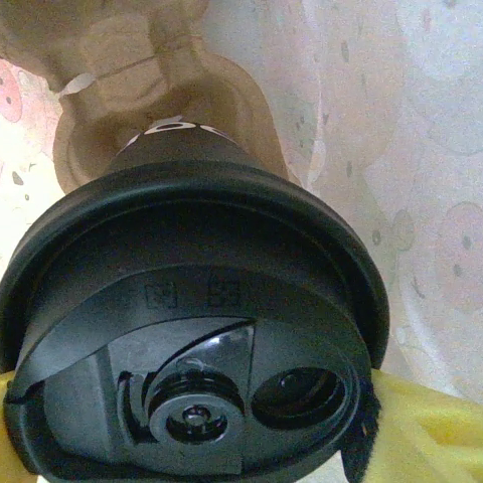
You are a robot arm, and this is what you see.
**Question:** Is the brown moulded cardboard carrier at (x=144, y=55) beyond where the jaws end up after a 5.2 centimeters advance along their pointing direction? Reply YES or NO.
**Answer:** YES

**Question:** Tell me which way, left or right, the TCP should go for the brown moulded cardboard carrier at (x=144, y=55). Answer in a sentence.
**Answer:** In the photo, the brown moulded cardboard carrier at (x=144, y=55) is found to the left of the gripper.

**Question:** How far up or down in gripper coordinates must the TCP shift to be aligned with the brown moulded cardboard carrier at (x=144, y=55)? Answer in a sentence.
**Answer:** The gripper's vertical error to the brown moulded cardboard carrier at (x=144, y=55), expressed in its own frame, is 7.0 centimeters up.

